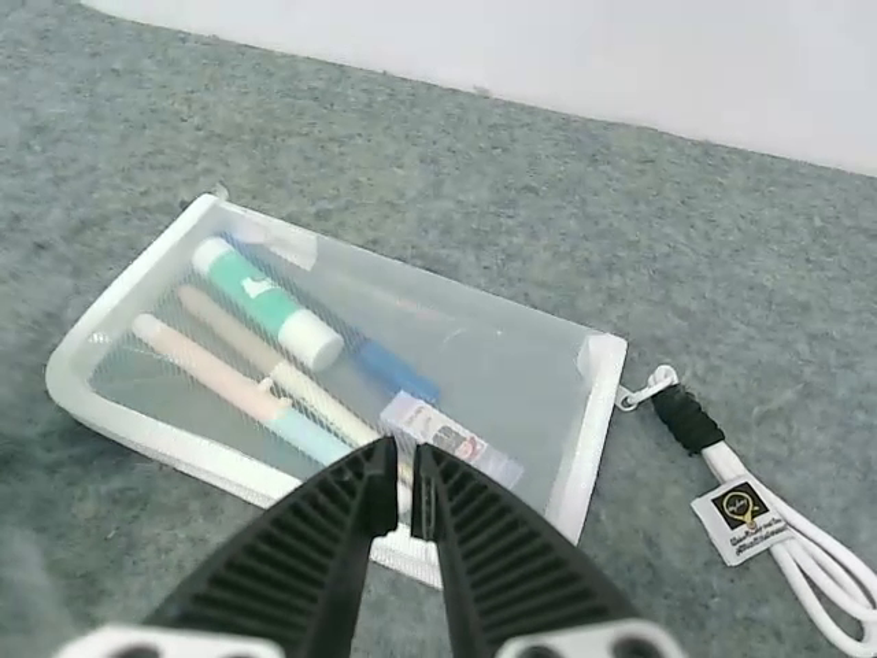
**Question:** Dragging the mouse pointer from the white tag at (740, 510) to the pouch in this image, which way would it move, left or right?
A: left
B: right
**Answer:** A: left

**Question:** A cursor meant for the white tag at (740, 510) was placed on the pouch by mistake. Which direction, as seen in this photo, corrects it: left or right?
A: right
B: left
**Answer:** A: right

